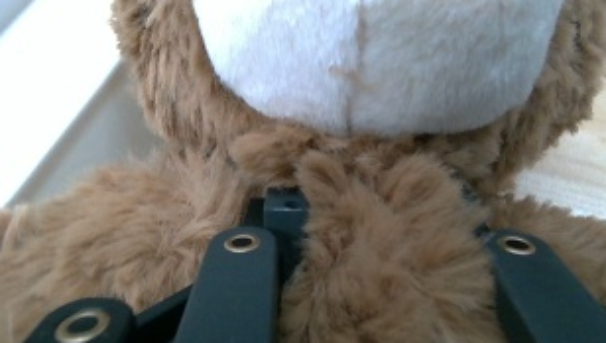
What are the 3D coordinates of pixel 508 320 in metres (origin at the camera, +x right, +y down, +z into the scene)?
(0.029, 0.021, 0.060)

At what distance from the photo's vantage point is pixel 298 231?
8.0cm

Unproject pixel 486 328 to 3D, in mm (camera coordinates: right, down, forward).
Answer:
(27, 23, 63)

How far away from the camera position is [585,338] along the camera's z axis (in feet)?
0.17

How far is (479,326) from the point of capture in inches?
2.48

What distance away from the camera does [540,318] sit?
5.6cm

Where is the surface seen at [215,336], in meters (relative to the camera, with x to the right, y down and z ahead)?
(-0.011, 0.021, 0.055)

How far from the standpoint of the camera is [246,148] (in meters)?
0.09

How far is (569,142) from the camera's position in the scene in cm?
17.4

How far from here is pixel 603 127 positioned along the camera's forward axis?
0.17 m

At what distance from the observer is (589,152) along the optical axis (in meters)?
0.17

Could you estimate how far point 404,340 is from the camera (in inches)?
2.46
